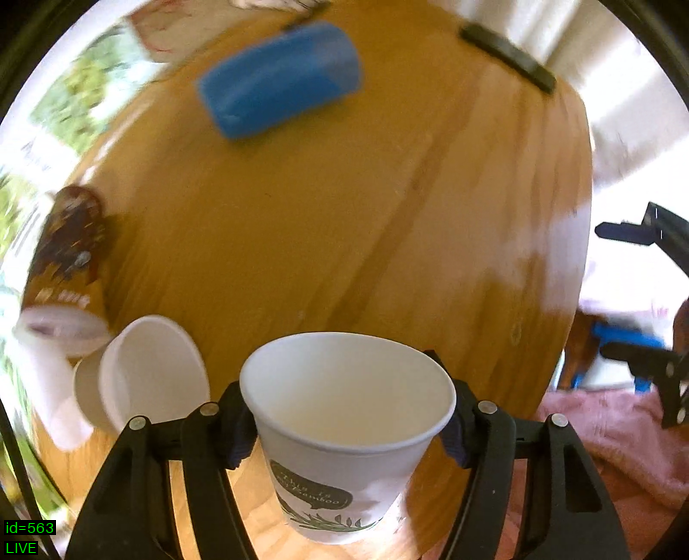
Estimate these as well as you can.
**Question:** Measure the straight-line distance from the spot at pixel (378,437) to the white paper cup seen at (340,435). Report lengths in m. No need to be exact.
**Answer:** 0.01 metres

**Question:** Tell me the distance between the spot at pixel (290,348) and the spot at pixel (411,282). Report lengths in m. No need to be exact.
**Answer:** 0.10 metres

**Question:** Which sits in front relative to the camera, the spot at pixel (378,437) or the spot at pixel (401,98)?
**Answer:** the spot at pixel (378,437)

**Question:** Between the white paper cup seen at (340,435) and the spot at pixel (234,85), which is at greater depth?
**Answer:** the spot at pixel (234,85)

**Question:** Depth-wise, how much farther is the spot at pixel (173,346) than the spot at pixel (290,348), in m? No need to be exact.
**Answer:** 0.05 metres

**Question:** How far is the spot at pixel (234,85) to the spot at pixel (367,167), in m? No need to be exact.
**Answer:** 0.11 metres

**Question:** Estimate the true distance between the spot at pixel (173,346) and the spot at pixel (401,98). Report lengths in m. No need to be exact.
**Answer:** 0.26 metres

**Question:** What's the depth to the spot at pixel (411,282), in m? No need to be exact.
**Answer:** 0.16 metres

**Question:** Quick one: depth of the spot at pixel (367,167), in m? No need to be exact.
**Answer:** 0.17 metres

